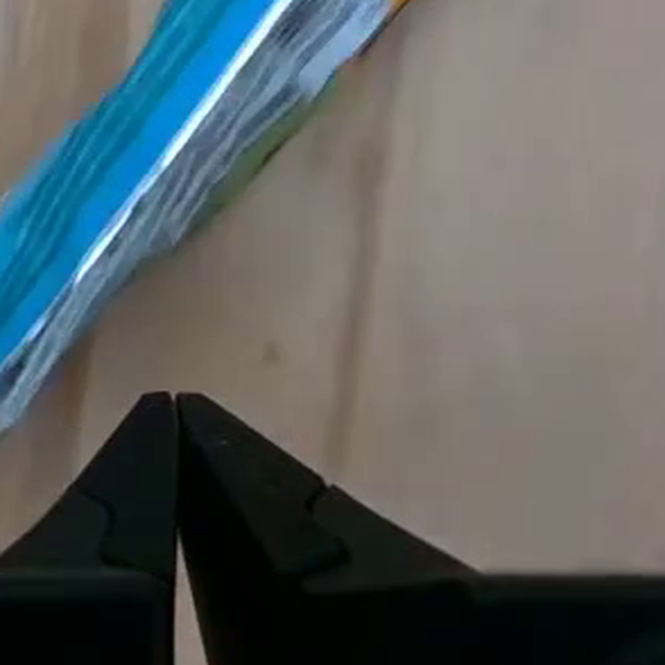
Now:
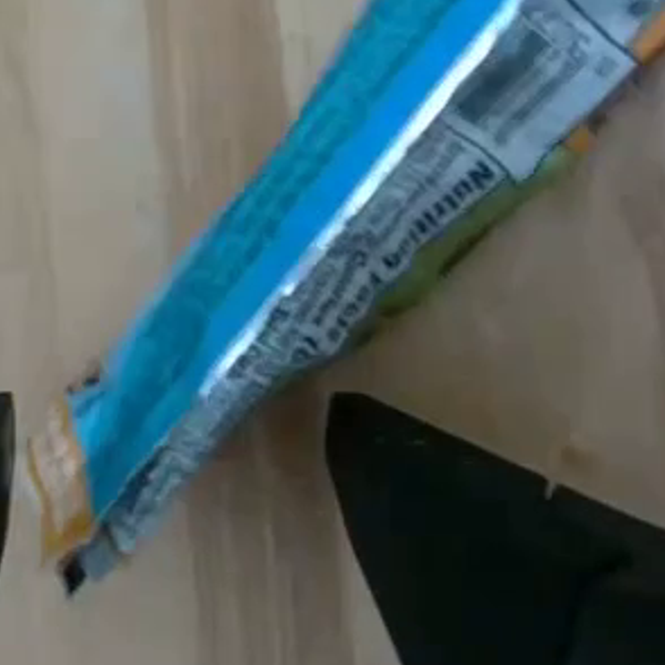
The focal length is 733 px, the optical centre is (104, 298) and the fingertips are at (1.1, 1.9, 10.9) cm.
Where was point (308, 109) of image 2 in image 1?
[167, 19]
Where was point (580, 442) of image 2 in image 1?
[281, 340]
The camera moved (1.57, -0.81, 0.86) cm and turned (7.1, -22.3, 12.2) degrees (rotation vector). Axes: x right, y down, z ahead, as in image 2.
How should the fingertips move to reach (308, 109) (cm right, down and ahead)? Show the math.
Same point in image 1: (167, 19)
Lens distortion: small
Corrected for the turn = (167, 19) rotated by (-7.1, 22.3, -12.2) degrees = (411, 58)
Disparity in x = 411 - 308 = 103 px
Pixels from centre = 411 - 104 = 307 px
Depth = (focal length * move right - pixels from centre * move ahead) / disparity = (733 * 1.57 - 307 * 0.86) / 103 = (1150.81 - 264.02) / 103 = 886.79 / 103 = 8.6 cm
Right of the camera = (x - centre x) * depth / focal length = (308 - 104) * 8.6 / 733 = 2.4 cm
Down from the camera = (y - centre y) * depth / focal length = (109 - 298) * 8.6 / 733 = -2.2 cm
From the fingertips = (right, down, depth) - fingertips = (2.4, -2.2, 8.6) - (1.1, 1.9, 10.9) = (1.3, -4.1, -2.3) cm
Between the fingers? no
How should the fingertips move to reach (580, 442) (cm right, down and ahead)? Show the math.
Same point in image 1: (281, 340)
Lens distortion: small
Corrected for the turn = (281, 340) rotated by (-7.1, 22.3, -12.2) degrees = (655, 369)
Disparity in x = 655 - 580 = 75 px
Pixels from centre = 655 - 104 = 551 px
Depth = (focal length * move right - pixels from centre * move ahead) / disparity = (733 * 1.57 - 551 * 0.86) / 75 = (1150.81 - 473.86) / 75 = 676.95 / 75 = 9.0 cm
Right of the camera = (x - centre x) * depth / focal length = (580 - 104) * 9.0 / 733 = 5.8 cm
Down from the camera = (y - centre y) * depth / focal length = (442 - 298) * 9.0 / 733 = 1.8 cm
From the fingertips = (right, down, depth) - fingertips = (5.8, 1.8, 9.0) - (1.1, 1.9, 10.9) = (4.7, -0.1, -1.9) cm
Between the fingers? maybe
